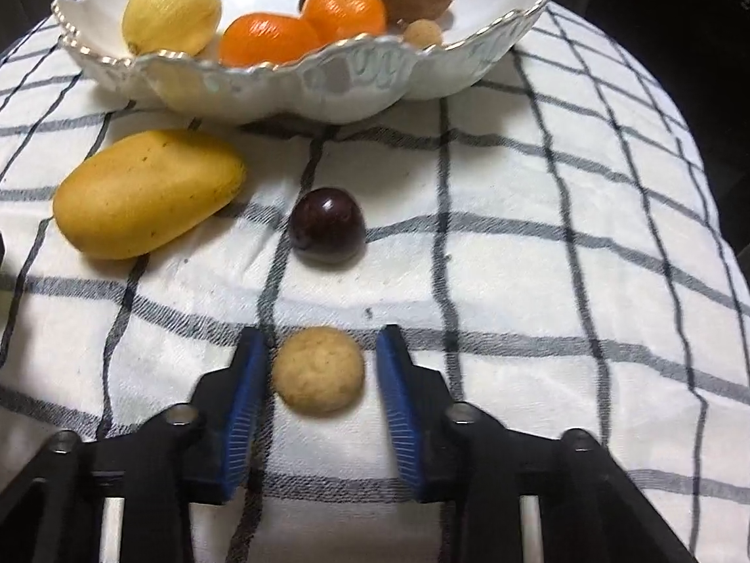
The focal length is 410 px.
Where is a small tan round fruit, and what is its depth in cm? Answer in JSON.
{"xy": [318, 370], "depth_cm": 10.5}
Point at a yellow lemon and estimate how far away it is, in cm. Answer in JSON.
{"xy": [176, 11], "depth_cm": 17.9}
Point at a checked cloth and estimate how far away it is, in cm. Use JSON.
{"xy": [548, 254], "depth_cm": 14.9}
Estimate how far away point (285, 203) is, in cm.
16.5
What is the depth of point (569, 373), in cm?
12.0
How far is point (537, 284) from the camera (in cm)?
14.2
